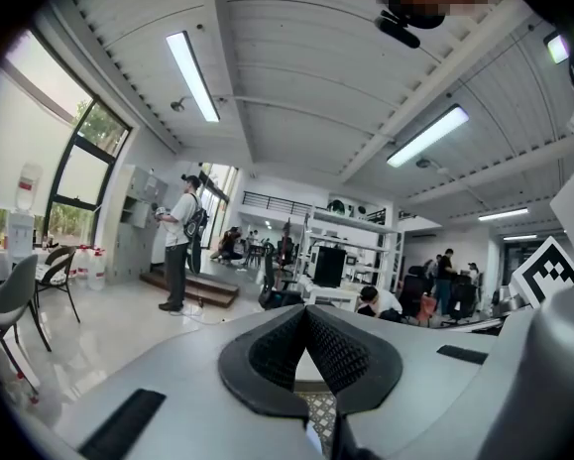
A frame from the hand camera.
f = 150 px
- Give the depth of the spot at [431, 150] relative to the camera. Use cm.
- 144 cm.
- Give the depth of the spot at [256, 205] relative to the camera. Use cm.
- 573 cm.
- Give the depth of the spot at [242, 98] relative to the camera. Use cm.
- 138 cm.
- Give the depth of the spot at [393, 204] relative to the camera. Use cm.
- 302 cm.
- Give the depth of the spot at [373, 124] relative to the camera. Use cm.
- 152 cm.
- Give the depth of the spot at [177, 167] relative to the camera. Use cm.
- 304 cm.
